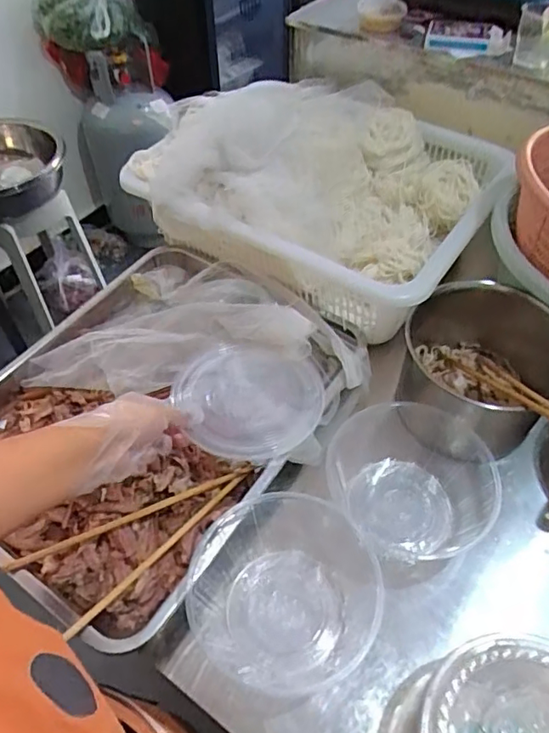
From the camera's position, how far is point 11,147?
1.599m

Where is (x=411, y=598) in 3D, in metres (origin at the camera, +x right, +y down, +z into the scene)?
(0.131, 0.221, 0.524)

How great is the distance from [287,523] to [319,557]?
0.153 ft

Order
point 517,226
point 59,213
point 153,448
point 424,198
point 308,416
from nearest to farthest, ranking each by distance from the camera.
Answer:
point 153,448 → point 308,416 → point 517,226 → point 424,198 → point 59,213

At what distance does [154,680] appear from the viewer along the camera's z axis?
0.532 metres

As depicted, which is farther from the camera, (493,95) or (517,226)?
(493,95)

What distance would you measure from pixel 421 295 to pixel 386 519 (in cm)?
24.4

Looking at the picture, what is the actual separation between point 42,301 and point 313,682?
1.713 metres

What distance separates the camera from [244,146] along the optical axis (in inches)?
28.19

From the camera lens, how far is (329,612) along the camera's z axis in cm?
51.3

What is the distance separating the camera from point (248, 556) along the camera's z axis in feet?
1.788

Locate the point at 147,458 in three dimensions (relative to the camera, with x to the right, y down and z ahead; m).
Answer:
(-0.119, 0.087, 0.515)

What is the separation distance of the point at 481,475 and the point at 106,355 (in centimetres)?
44.6

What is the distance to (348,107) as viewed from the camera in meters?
0.793

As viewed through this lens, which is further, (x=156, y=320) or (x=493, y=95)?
(x=493, y=95)

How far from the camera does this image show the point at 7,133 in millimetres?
1565

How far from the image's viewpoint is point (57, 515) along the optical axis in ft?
1.815

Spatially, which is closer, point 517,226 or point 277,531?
point 277,531

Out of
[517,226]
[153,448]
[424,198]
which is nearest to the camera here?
[153,448]

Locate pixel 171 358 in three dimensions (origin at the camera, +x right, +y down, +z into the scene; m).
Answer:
(-0.121, -0.009, 0.645)

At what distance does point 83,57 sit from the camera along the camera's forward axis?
1753 millimetres

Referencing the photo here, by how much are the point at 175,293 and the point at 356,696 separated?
537 millimetres

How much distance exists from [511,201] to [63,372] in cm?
57.7
